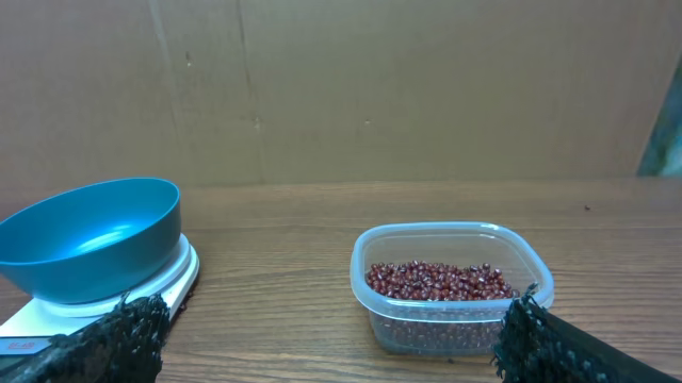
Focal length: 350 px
### Suppose the image is cut down the middle and the two halves trade places. Would the part of the white scale at pixel (171, 279) then sit in the right-hand half?
yes

### From the camera's perspective, should a hand pushing the dark red beans at pixel (437, 281) sideways away from the gripper start on its left or right side?
left

